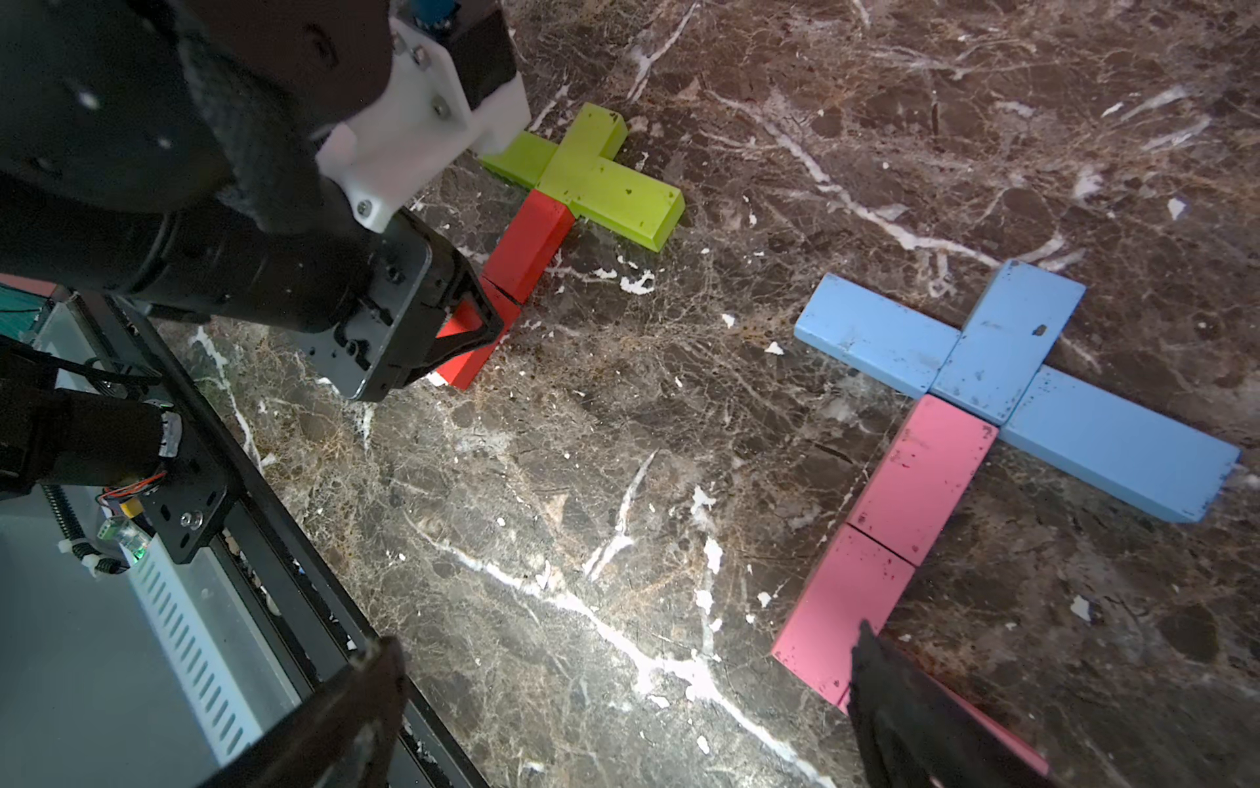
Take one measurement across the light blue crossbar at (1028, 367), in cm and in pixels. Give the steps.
True size ~ 6.1 cm
Edges: (1000, 424), (1070, 282)
Size in pixels = sqrt((1070 - 1000)**2 + (424 - 282)**2) = 158 px
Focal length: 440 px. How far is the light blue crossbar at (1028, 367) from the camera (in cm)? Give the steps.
Depth = focal length * true size / size in pixels = 440 * 6.1 / 158 = 17.0 cm
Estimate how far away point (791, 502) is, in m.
0.21
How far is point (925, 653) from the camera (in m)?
0.18
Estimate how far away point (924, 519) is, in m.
0.18
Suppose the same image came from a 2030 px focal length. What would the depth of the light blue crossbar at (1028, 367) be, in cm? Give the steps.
Depth = focal length * true size / size in pixels = 2030 * 6.1 / 158 = 78.4 cm
